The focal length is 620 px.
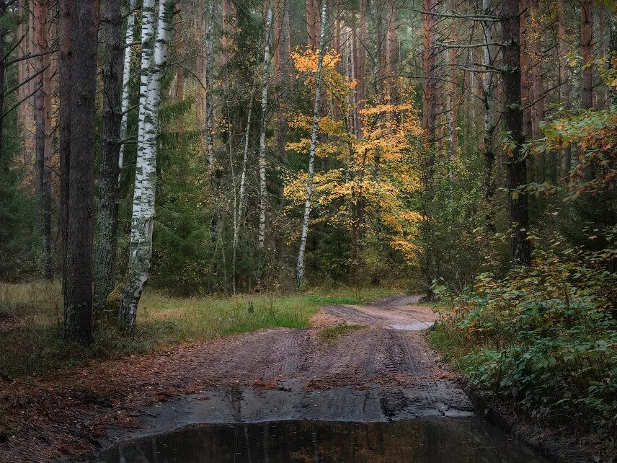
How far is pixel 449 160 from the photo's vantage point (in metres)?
21.7

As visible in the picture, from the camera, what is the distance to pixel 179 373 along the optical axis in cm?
1001

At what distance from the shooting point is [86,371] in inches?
367

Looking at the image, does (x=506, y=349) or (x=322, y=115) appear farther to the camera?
(x=322, y=115)

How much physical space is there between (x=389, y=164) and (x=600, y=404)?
75.6 ft

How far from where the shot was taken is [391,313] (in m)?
19.1

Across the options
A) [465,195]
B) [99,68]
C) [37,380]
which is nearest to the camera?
[37,380]

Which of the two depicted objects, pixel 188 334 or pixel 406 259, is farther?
pixel 406 259

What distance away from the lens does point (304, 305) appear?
19.1 metres

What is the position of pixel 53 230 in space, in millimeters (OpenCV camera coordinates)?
(-13669, -57, 33441)

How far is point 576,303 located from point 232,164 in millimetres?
17571

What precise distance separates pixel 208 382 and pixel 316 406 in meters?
2.10

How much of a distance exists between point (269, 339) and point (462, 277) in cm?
742

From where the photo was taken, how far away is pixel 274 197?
97.7 ft

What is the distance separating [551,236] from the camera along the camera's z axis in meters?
11.9

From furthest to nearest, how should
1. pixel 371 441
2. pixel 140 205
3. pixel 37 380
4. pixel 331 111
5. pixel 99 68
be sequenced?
pixel 331 111 > pixel 99 68 > pixel 140 205 > pixel 37 380 > pixel 371 441

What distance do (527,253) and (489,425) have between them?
3906 millimetres

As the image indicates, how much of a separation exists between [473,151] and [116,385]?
18.8 metres

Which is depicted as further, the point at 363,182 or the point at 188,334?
the point at 363,182

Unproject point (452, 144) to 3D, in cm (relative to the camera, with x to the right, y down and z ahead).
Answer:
(779, -471, 3322)

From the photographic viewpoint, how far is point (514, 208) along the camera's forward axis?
9.92 m

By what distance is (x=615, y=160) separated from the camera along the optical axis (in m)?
9.04

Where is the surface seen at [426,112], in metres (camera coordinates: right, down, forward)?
(5.00, -5.06, 26.03)
